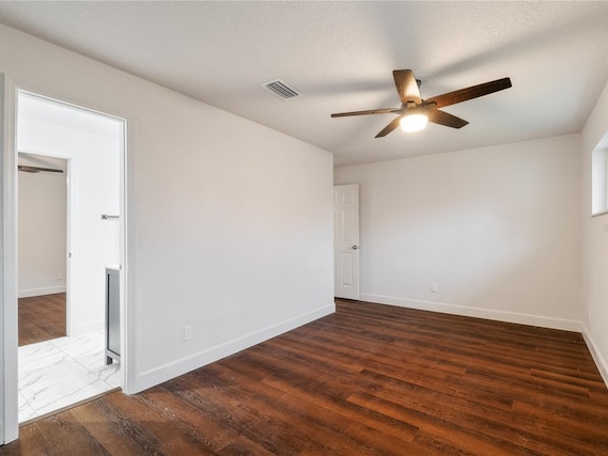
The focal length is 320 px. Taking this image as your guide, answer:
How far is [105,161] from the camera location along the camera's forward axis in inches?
162

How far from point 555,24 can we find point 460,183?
305 cm

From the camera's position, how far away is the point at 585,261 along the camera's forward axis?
3618mm

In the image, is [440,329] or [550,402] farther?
[440,329]

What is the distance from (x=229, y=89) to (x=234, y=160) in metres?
0.78

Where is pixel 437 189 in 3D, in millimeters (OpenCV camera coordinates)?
(2070, -596, 4898)

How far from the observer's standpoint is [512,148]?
169 inches

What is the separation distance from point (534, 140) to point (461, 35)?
3.01 metres

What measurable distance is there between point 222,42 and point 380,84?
1280 mm

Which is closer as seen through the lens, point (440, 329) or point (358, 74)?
point (358, 74)

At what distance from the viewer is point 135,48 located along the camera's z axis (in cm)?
208

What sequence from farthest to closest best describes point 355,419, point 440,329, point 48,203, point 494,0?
point 48,203, point 440,329, point 355,419, point 494,0

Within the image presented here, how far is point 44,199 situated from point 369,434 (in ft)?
23.7

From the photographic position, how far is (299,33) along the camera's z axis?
1923 mm

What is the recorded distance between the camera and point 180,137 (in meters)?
2.78

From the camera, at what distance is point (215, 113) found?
3080 mm

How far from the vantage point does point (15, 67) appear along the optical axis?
6.23ft

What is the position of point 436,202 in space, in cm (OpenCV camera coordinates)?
(206, -40, 491)

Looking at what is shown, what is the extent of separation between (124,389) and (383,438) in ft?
6.33

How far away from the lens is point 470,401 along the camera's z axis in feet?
7.63

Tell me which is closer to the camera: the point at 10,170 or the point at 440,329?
the point at 10,170

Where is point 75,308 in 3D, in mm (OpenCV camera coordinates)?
(-2767, 970, 3798)

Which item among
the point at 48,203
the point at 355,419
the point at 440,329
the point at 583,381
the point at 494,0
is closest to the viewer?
the point at 494,0
